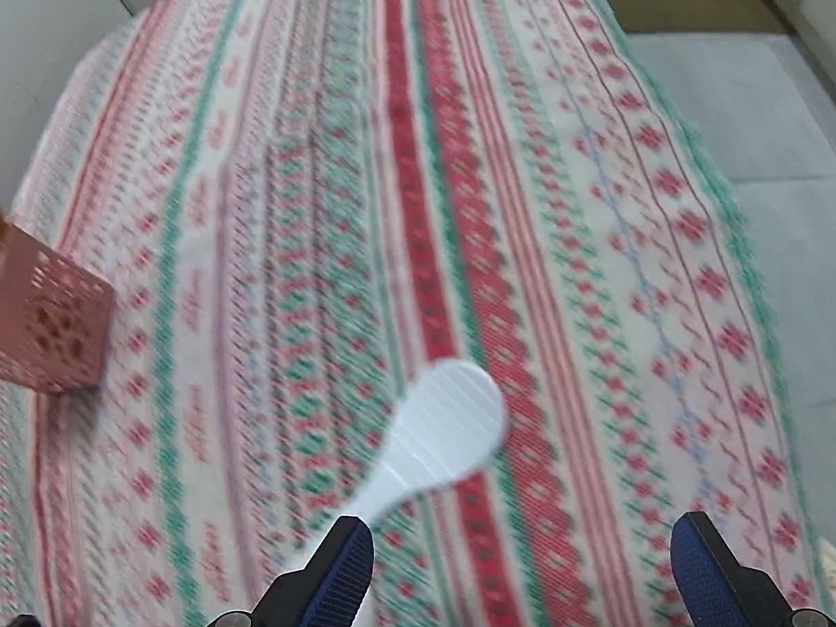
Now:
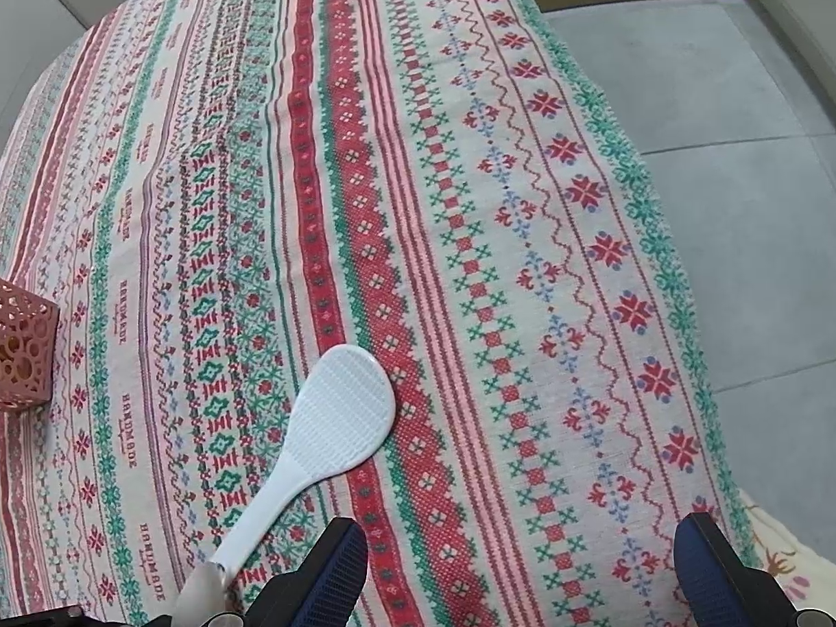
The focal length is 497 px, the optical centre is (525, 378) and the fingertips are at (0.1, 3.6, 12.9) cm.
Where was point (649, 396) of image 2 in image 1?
[747, 419]
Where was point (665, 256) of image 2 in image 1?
[757, 291]
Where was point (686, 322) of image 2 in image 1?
[774, 353]
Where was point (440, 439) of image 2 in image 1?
[552, 451]
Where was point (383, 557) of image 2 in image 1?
[487, 564]
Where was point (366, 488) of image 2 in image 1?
[474, 496]
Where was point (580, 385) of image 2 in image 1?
[686, 405]
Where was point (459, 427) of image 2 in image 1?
[572, 440]
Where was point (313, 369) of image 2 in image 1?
[420, 375]
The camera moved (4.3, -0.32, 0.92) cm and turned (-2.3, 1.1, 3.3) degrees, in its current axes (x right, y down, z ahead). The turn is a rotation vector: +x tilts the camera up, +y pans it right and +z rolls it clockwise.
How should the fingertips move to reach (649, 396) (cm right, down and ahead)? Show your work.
In image 1: (747, 419)
Lens distortion: too large to triangulate
Depth ≈ 19.0 cm
Right of the camera = (x - centre x) · depth / focal length = (649 - 525) · 19.0 / 497 = 4.7 cm
Down from the camera = (y - centre y) · depth / focal length = (396 - 378) · 19.0 / 497 = 0.7 cm
Offset = (right, down, depth) - fingertips = (4.7, 0.7, 19.0) - (0.1, 3.6, 12.9) = (4.6, -2.9, 6.1) cm
Is that point where the fingertips would close? no
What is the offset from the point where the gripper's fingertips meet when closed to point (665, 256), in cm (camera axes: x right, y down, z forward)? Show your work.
In image 1: (757, 291)
Lens distortion: too large to triangulate
Depth ≈ 20.5 cm
Right of the camera ≈ 6.1 cm
Down from the camera ≈ -5.3 cm
Offset = (right, down, depth) - fingertips = (6.1, -5.3, 20.5) - (0.1, 3.6, 12.9) = (6.0, -8.9, 7.6) cm
Is that point where the fingertips would close? no
